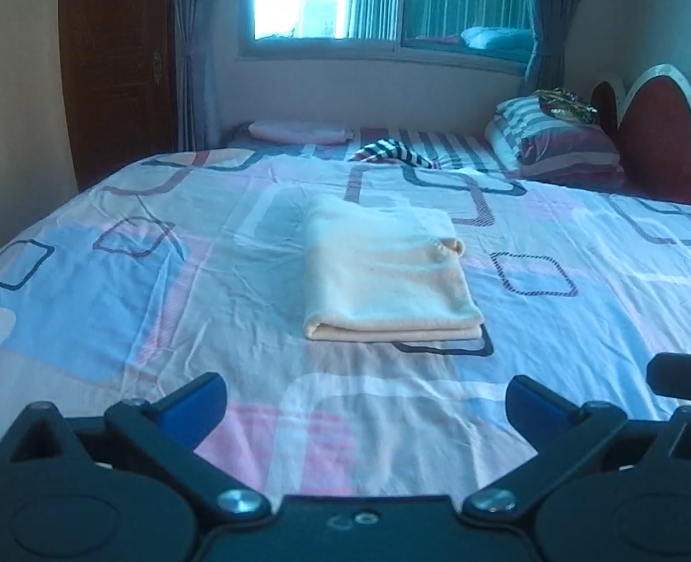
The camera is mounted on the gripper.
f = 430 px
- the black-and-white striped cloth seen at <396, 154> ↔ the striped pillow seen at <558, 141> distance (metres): 0.8
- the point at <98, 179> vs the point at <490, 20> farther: point at <98, 179>
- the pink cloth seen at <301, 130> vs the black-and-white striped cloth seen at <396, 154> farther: pink cloth
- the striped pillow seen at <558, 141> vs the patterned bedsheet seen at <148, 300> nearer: patterned bedsheet
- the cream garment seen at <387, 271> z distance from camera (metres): 0.5
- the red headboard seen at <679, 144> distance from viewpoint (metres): 1.3
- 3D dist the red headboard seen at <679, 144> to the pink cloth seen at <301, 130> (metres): 1.7
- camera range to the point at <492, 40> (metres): 2.2
